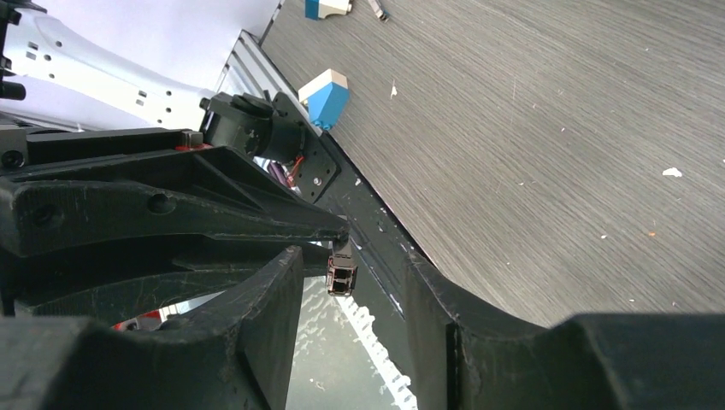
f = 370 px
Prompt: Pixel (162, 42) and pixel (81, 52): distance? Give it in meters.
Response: approximately 0.285 meters

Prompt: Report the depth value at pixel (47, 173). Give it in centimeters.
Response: approximately 11.6 centimeters

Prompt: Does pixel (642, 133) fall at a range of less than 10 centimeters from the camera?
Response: no

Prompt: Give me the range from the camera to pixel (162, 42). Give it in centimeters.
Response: approximately 63.3 centimeters

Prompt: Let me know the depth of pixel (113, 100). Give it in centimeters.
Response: approximately 40.2 centimeters

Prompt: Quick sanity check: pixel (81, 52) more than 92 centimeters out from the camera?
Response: no

